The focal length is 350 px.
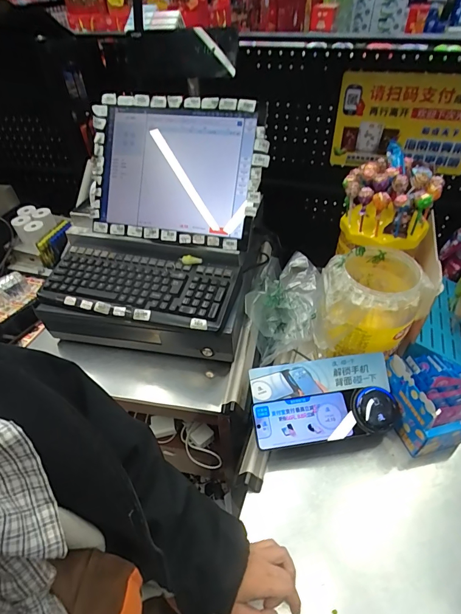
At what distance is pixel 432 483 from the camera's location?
21.52 inches

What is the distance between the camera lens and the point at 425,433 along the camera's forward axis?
1.741 feet

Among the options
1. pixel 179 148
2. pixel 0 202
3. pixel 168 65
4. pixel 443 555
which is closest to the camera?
pixel 443 555

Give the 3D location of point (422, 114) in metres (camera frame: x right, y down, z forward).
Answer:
(0.399, -0.399, 0.721)

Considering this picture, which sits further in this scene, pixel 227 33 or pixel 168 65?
pixel 168 65

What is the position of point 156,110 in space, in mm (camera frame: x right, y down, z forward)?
(-142, -379, 670)

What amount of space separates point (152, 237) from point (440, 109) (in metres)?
0.638

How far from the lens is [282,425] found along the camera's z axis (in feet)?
1.815

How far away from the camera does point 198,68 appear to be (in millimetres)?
639

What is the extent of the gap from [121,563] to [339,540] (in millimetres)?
370

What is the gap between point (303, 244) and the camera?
1.031m

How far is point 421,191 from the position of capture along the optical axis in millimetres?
551

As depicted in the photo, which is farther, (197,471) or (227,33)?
(197,471)

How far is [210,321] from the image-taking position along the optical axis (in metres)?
0.622

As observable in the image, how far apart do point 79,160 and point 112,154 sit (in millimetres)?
520

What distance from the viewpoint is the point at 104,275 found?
2.336 feet

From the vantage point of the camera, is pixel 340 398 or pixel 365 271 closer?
pixel 340 398

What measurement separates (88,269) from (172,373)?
0.919ft

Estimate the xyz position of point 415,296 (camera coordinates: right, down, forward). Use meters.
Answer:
(0.272, -0.015, 0.512)

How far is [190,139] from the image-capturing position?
26.97 inches

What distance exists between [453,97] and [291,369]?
0.627 m

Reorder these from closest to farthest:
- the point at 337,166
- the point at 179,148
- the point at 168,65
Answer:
the point at 168,65 < the point at 179,148 < the point at 337,166

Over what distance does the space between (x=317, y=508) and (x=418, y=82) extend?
806mm
